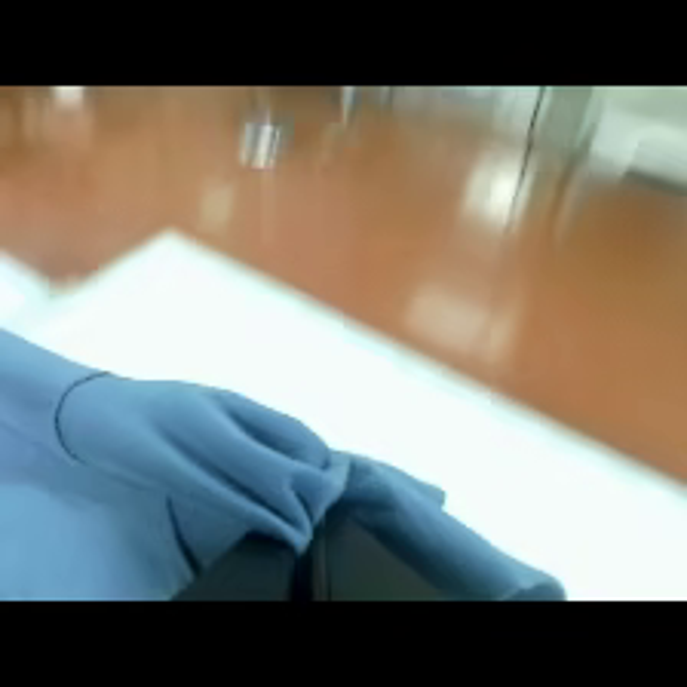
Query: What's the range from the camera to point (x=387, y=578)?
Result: Approximately 0.141 meters.
